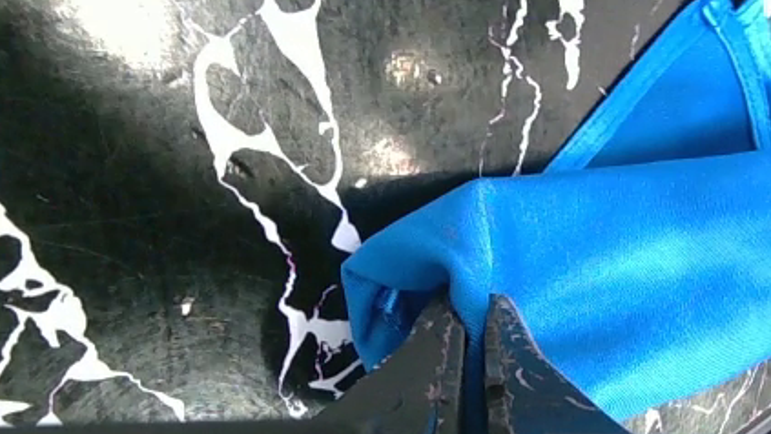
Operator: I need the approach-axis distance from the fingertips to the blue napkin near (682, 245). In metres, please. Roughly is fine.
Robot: About 0.03 m
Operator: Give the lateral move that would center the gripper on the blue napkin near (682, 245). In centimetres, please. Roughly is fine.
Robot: Right by 5 cm
